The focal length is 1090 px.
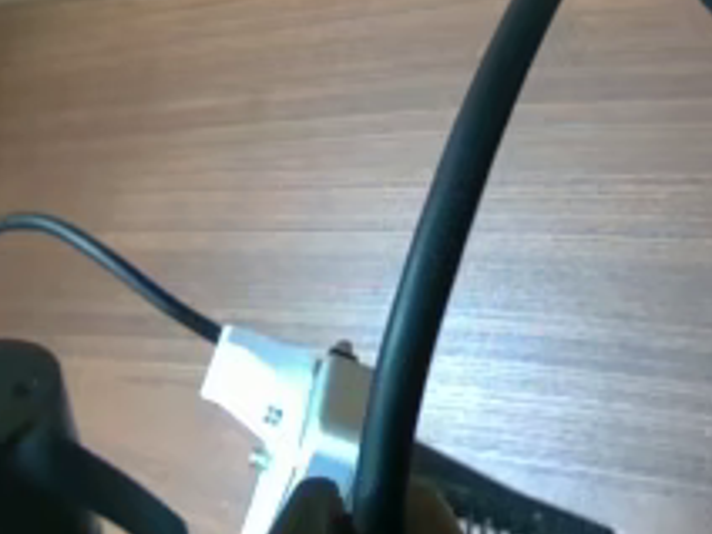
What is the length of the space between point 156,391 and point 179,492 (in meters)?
0.07

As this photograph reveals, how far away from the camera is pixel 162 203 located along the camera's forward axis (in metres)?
0.71

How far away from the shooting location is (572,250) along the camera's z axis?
529 mm

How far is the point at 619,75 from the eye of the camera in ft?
1.78

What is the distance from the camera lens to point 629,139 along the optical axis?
52.8cm

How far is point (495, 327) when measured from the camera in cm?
54.2

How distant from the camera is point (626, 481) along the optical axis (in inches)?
19.01

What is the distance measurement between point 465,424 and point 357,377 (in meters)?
0.25

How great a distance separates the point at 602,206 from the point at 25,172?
46.9 cm

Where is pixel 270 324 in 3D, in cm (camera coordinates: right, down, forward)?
(-4.8, 3.1, 62.9)

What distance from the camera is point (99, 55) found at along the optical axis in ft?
2.65

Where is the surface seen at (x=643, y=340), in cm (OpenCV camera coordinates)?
(13.0, 3.2, 49.6)

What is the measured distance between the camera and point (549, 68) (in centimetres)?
56.8

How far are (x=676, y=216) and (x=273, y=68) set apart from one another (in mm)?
296

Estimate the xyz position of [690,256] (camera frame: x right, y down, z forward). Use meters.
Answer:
(0.152, -0.005, 0.494)

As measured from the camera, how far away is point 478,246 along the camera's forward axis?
561mm

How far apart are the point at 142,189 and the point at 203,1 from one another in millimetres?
142
